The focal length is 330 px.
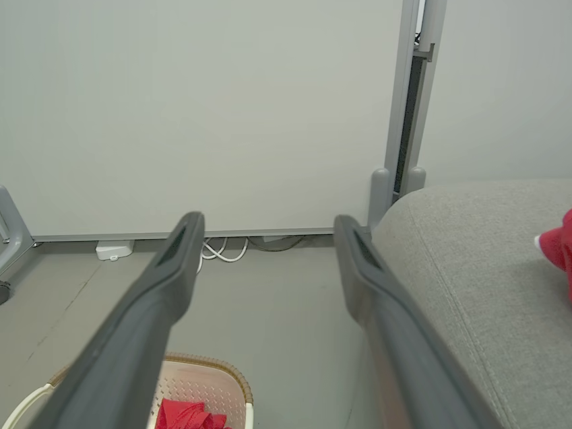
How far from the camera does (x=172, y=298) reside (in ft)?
0.26

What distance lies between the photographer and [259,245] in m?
0.91

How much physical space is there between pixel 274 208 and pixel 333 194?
14.8 centimetres

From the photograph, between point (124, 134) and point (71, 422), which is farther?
point (124, 134)

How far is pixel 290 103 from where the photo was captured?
0.67 metres

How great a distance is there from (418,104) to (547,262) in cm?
45.8

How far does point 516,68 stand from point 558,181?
301 mm

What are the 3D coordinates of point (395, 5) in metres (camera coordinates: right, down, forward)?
(0.196, -0.374, 0.577)

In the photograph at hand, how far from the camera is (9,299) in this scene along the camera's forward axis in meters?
0.77

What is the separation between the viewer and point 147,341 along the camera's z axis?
0.07m

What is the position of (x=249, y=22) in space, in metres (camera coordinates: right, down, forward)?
(-0.068, -0.355, 0.589)

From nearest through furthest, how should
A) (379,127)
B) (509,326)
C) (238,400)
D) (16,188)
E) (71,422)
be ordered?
(71,422)
(509,326)
(238,400)
(379,127)
(16,188)

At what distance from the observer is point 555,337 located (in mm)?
244

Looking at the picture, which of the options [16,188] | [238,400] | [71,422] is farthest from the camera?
[16,188]

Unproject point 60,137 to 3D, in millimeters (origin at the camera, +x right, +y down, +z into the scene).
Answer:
(-509, -175, 707)

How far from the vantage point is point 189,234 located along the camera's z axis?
0.306ft

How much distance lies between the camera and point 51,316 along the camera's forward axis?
720 millimetres

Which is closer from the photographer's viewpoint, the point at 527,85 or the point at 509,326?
the point at 509,326

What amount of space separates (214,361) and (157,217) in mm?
483

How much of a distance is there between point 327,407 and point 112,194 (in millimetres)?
665

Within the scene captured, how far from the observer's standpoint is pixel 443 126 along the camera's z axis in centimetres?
69.8

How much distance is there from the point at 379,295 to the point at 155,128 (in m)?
0.72

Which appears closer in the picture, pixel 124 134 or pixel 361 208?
pixel 124 134
